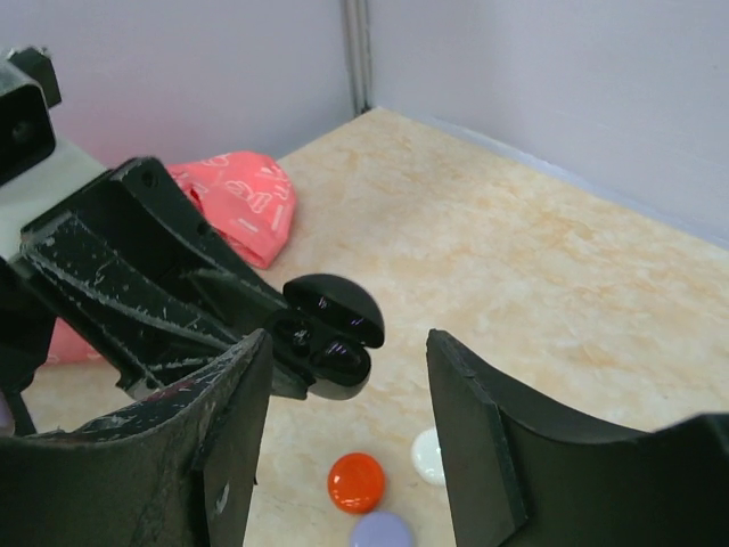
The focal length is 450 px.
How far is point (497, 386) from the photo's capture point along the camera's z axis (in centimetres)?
9.4

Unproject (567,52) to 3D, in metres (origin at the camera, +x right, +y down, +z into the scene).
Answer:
(0.261, -0.288, 0.567)

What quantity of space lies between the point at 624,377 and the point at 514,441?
43.7 cm

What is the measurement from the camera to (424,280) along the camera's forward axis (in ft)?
1.78

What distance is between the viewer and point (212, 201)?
0.55 m

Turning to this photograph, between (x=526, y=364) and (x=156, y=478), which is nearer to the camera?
(x=156, y=478)

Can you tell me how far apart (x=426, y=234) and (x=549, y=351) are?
8.73 inches

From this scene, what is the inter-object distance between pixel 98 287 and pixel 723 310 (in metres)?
0.58

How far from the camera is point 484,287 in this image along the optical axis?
0.53 m

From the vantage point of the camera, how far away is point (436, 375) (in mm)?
132

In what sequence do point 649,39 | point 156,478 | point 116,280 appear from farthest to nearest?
point 649,39 > point 116,280 > point 156,478

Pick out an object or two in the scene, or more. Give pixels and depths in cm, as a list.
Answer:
- red disc (357, 480): 37.0 cm

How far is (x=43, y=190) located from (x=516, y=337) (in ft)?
1.40

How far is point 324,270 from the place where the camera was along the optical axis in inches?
22.38

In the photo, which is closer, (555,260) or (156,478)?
(156,478)

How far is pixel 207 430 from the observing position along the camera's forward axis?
8.2 cm

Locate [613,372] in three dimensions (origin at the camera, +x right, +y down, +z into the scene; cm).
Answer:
(24.7, 9.4, 44.0)

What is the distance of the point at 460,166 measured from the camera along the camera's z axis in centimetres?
70.0
